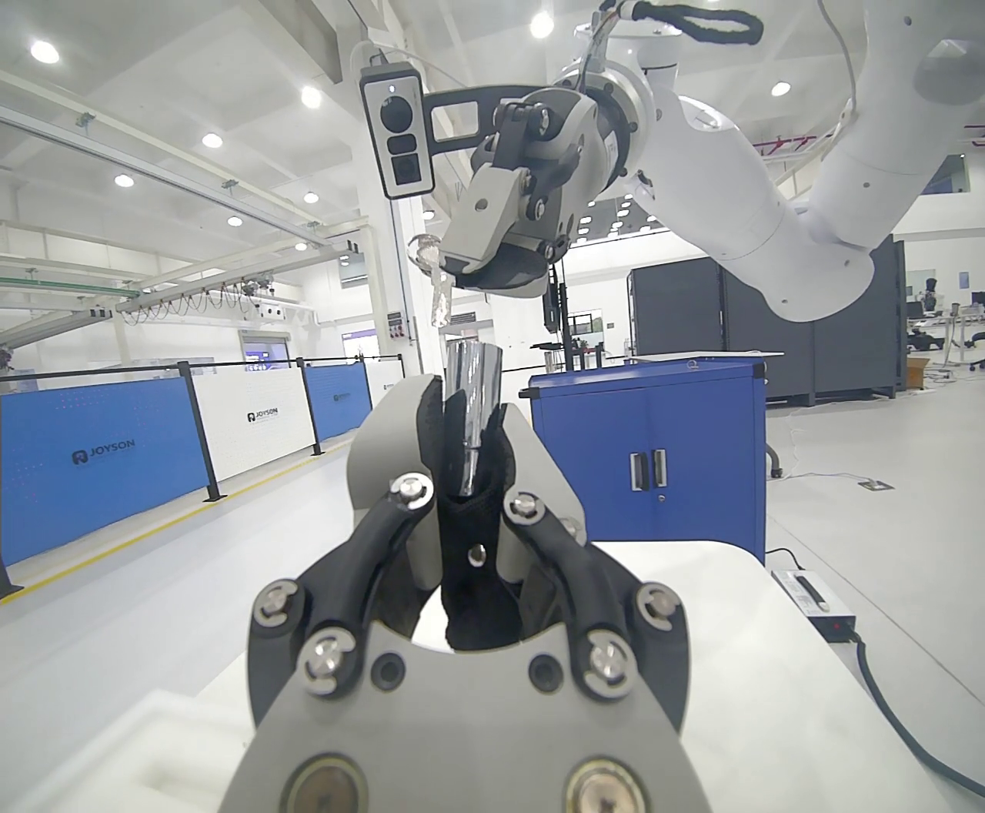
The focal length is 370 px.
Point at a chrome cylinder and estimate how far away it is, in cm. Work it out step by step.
Pixel: (473, 373)
Opposite edges: (466, 496), (475, 340)
Apparent size = √((475 − 466)² + (496 − 340)²) = 156 px
Physical size ≈ 5.1 cm
Depth = focal length × physical size / apparent size = 370 × 5.1 / 156 = 12.1 cm
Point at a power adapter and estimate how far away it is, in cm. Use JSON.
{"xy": [816, 600], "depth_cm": 103.0}
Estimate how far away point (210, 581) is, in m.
1.752
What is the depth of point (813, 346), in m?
3.399
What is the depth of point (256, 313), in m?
6.028
